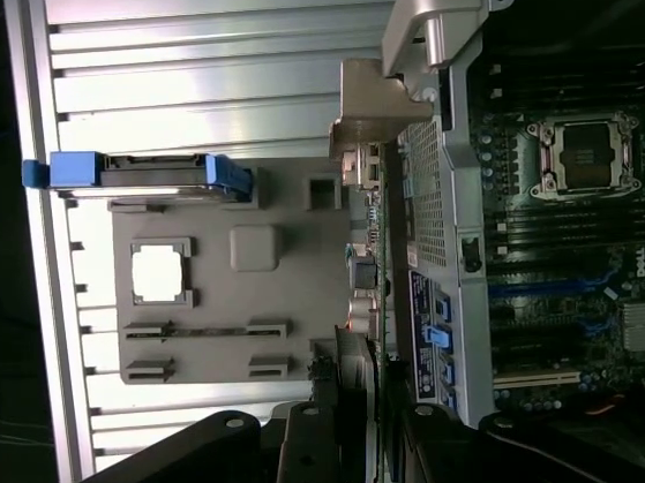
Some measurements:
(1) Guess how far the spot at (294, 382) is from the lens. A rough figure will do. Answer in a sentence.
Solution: The distance between the lens and the spot at (294, 382) is 17 in.
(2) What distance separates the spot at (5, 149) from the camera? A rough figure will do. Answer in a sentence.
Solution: Measured from the camera, the spot at (5, 149) is 51 in away.
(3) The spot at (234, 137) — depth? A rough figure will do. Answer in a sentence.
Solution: From the viewpoint of this photo, the spot at (234, 137) is 17 in away.
